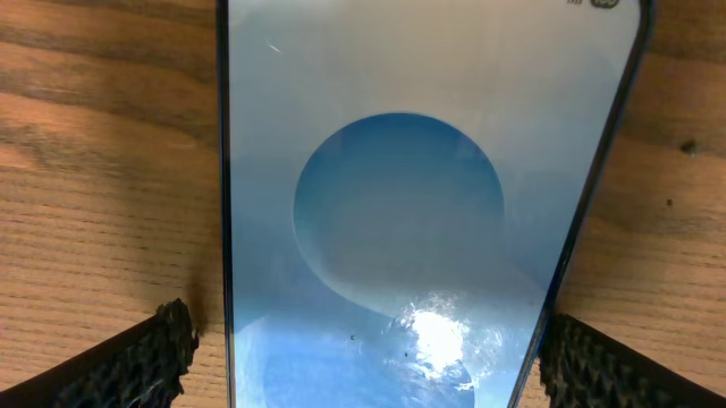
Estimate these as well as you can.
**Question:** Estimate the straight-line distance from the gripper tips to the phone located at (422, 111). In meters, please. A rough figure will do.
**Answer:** 0.06

